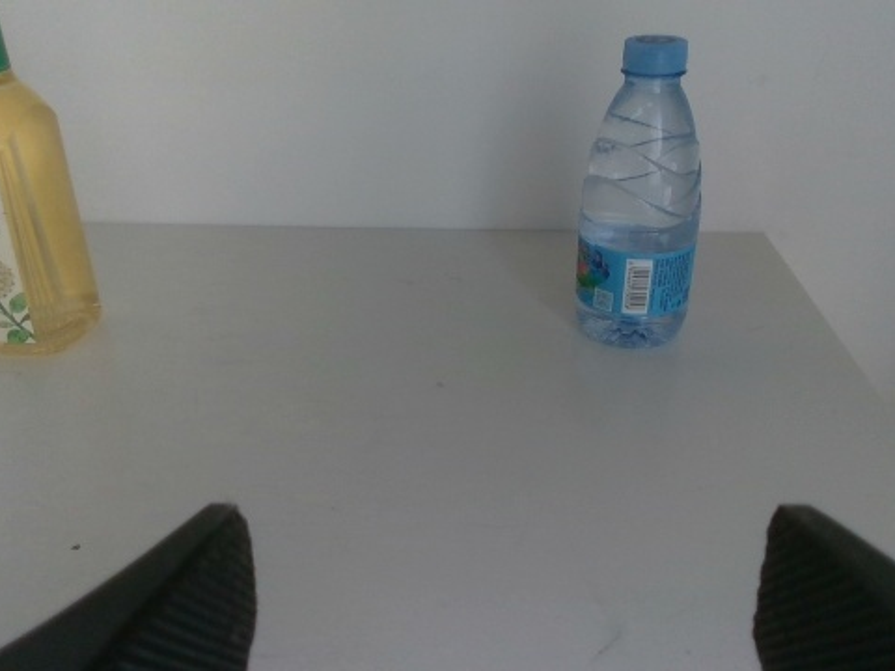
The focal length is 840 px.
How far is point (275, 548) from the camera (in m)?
0.34
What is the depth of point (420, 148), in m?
0.62
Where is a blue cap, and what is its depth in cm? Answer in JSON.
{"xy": [655, 54], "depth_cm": 41.5}
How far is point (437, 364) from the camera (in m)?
0.47
